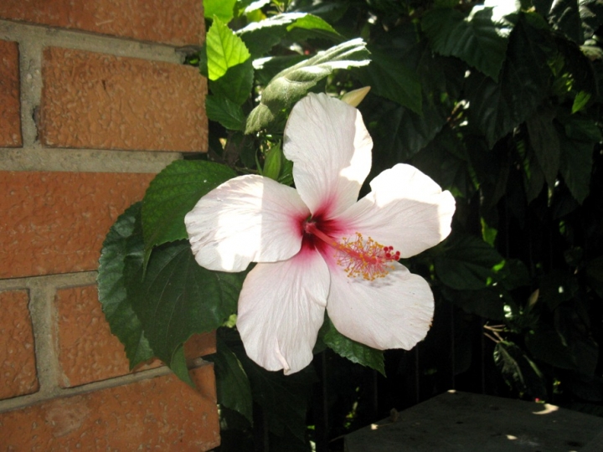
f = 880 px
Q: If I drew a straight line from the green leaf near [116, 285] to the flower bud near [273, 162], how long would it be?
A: 151 millimeters
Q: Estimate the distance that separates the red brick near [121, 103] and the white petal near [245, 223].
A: 159 millimeters
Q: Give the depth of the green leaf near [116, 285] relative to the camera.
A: 668 millimeters
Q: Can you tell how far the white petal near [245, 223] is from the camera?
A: 606 millimeters
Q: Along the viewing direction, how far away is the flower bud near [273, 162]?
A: 660 millimeters
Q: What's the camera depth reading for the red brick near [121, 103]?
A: 683 millimeters
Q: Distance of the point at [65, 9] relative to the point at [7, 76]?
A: 68 millimeters
